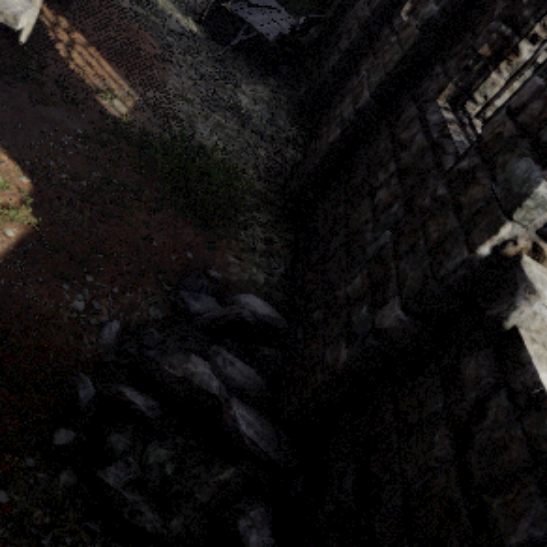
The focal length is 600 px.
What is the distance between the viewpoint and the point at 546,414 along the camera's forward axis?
370 cm

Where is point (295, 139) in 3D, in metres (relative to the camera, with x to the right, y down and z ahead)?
(0.29, -2.72, 13.04)

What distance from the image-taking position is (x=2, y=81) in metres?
8.63

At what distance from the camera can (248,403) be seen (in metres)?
6.08

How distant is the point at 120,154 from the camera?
9.03 meters

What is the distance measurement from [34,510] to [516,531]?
3359 mm

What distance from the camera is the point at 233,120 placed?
40.3ft

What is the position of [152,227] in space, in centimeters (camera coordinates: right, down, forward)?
(-171, -62, 815)

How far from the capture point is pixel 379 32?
13245mm

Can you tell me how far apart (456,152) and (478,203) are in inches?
80.4

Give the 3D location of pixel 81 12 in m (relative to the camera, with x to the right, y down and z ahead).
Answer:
(-3.93, -5.23, 11.97)

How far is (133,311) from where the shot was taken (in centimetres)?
676

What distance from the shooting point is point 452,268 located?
486 centimetres

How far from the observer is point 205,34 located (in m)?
15.1

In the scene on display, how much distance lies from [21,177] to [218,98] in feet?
20.2

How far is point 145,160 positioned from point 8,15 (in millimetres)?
3882

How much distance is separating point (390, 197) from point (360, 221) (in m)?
0.54
